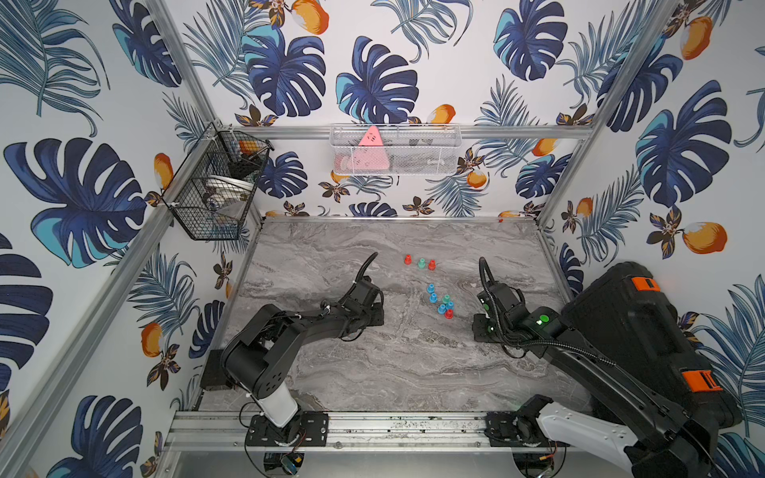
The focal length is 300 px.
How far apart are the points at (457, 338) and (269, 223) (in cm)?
87.1
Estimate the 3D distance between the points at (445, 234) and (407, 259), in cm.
22.4
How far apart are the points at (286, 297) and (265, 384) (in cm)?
57.7
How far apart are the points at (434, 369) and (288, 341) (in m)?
0.526
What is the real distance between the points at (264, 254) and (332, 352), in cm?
48.4
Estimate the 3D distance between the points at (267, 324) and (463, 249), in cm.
84.1
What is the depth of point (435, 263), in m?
1.085
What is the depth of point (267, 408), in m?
0.562
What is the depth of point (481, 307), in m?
0.989
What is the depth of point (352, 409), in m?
0.793
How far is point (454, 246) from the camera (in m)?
1.154
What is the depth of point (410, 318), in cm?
96.0
